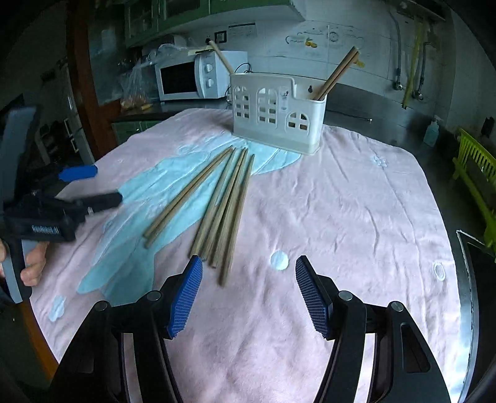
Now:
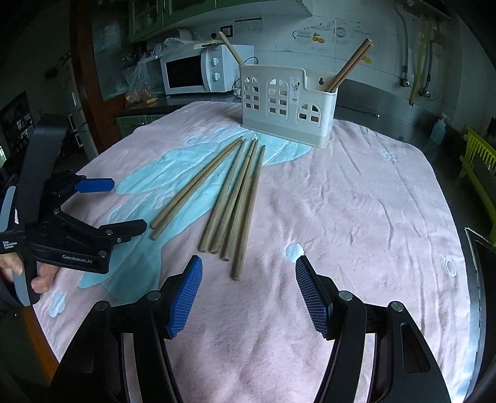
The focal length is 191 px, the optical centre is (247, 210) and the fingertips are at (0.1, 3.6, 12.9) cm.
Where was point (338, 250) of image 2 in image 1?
[322, 257]
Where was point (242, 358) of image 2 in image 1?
[229, 359]
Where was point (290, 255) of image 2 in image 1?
[275, 263]
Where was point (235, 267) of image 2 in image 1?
[222, 274]
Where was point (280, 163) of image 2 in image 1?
[268, 172]
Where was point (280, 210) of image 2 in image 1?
[266, 220]
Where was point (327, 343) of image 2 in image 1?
[311, 345]
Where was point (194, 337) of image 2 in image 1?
[184, 339]
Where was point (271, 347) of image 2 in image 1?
[255, 349]
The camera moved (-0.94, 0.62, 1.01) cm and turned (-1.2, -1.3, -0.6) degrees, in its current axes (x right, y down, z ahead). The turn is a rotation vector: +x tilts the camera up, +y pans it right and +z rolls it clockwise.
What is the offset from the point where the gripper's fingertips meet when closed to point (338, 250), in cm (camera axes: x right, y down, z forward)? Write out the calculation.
In image 1: (322, 257)
Lens distortion: too large to triangulate
Depth by eye ~ 17.3 cm
Right of the camera ~ 9.1 cm
Down from the camera ~ 3.9 cm
From the fingertips = (right, down, depth) - fingertips = (9.1, 3.9, 17.3) - (0.1, 3.6, 12.9) = (9.0, 0.3, 4.4) cm
Would closing now pinch that exact spot? no
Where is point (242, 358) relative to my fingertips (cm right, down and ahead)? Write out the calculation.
In image 1: (229, 359)
Lens distortion: too large to triangulate
Depth by eye ~ 11.0 cm
Right of the camera ~ -0.3 cm
Down from the camera ~ 10.9 cm
From the fingertips = (right, down, depth) - fingertips = (-0.3, 10.9, 11.0) - (0.1, 3.6, 12.9) = (-0.4, 7.3, -1.9) cm
Would closing now pinch that exact spot? no
